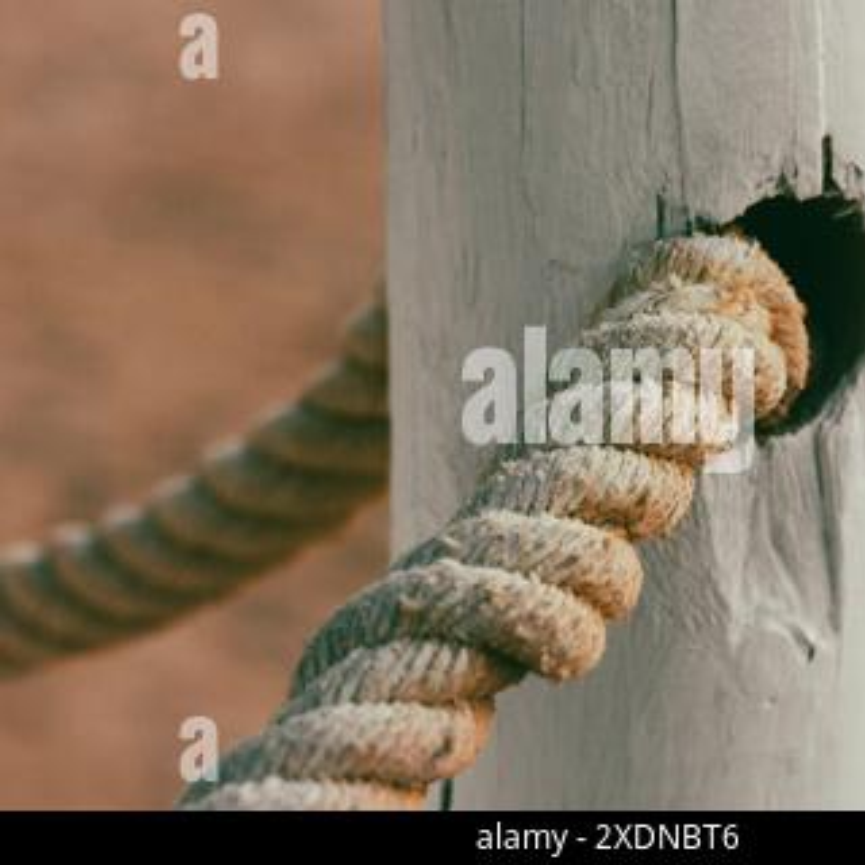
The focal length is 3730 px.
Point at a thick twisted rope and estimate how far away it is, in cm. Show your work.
Pixel: (517, 558)
Edges: (285, 806), (782, 277)
Size in pixels = √((782 − 285)² + (806 − 277)²) = 726 px
True size ≈ 13.1 cm
Distance = focal length × true size ÷ size in pixels = 3730 × 13.1 ÷ 726 = 67.3 cm
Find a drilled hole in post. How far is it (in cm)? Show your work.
Pixel: (823, 285)
Edges: (812, 198), (836, 393)
Size in pixels = √((836 − 812)² + (393 − 198)²) = 196 px
True size ≈ 4.0 cm
Distance = focal length × true size ÷ size in pixels = 3730 × 4.0 ÷ 196 = 76.1 cm
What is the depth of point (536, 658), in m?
0.67
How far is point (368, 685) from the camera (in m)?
0.66
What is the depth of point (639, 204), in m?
0.73
